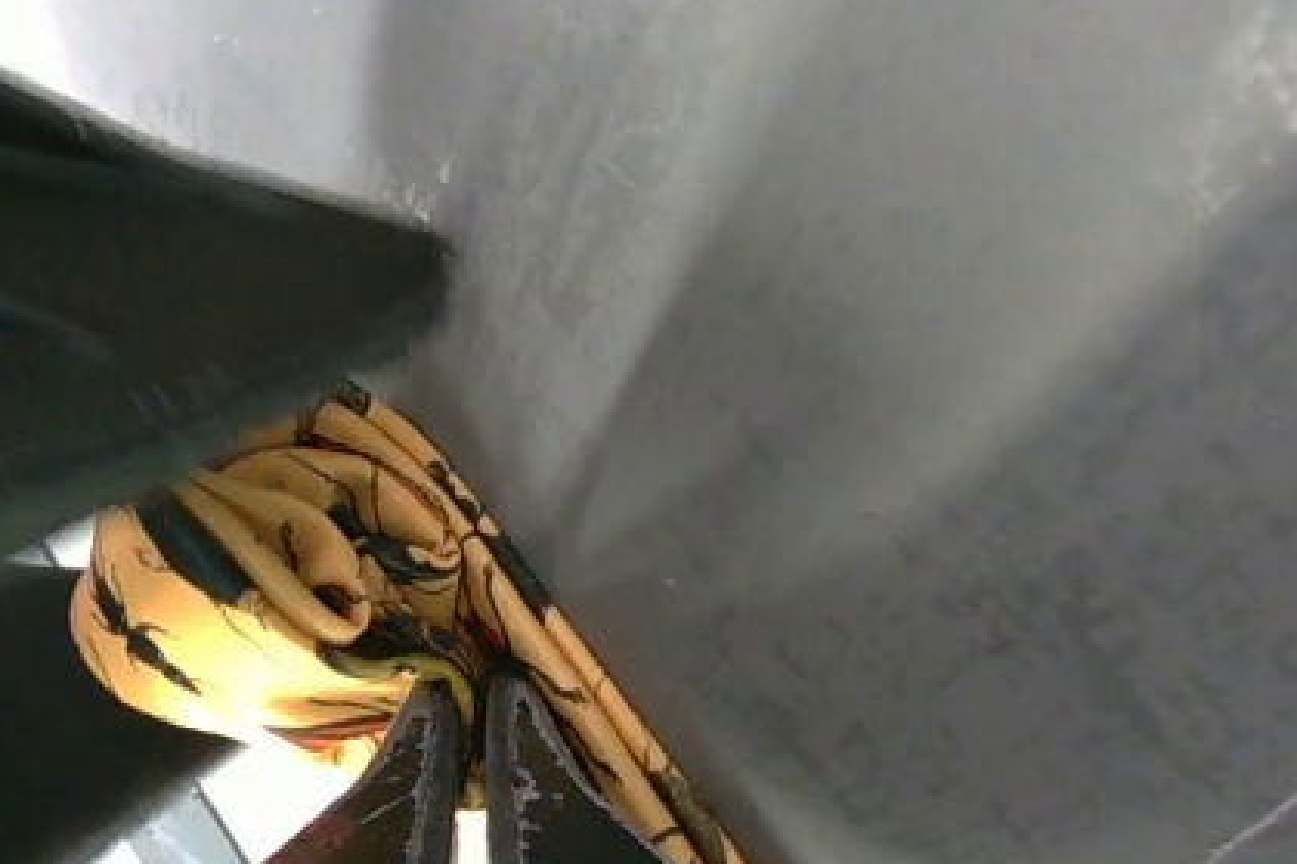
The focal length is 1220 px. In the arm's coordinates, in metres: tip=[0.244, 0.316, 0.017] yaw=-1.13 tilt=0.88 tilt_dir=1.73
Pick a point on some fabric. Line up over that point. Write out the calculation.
Fabric: pixel (273, 599)
Spot straight below the gripper: (519, 680)
Gap right in the image: about -0.011 m
Gap up in the image: about 0.021 m
Image right, in the arm's axes = (cos(yaw), sin(yaw)) = (cos(-1.13), sin(-1.13)) = (0.427, -0.904)
Image up, in the arm's axes = (-sin(yaw), cos(yaw)) = (0.904, 0.427)
Move = gap right * image right + gap up * image up = -0.011 * (0.427, -0.904) + 0.021 * (0.904, 0.427) = (0.014, 0.019) m
Target = tip + move = (0.244, 0.316) + (0.014, 0.019) = (0.258, 0.335) m
Length of the move = sqrt(0.014^2 + 0.019^2) = 0.024 m
Lined up already (within 0.02 m)? 0.024 >= 0.02, so no
